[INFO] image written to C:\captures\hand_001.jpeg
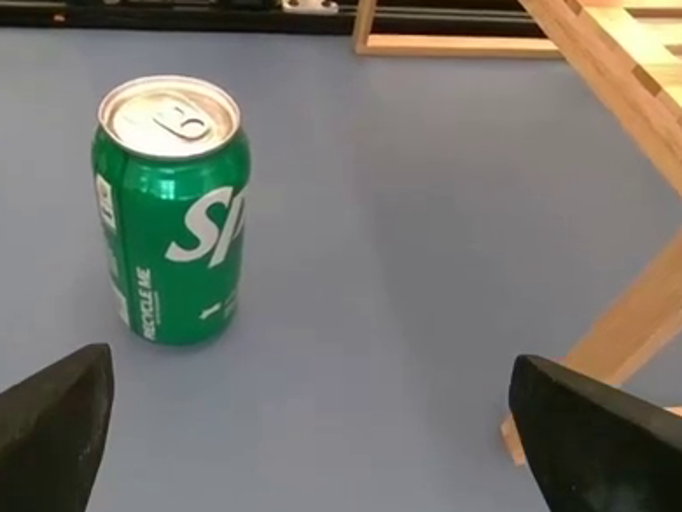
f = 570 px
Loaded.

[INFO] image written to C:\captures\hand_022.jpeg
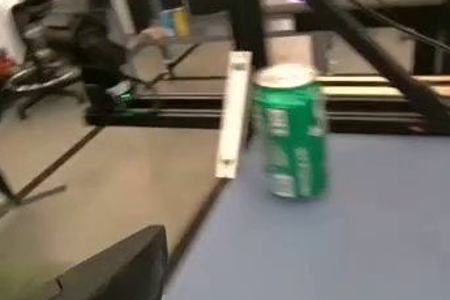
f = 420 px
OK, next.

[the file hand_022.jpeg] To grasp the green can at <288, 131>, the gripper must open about 2.3 inches.
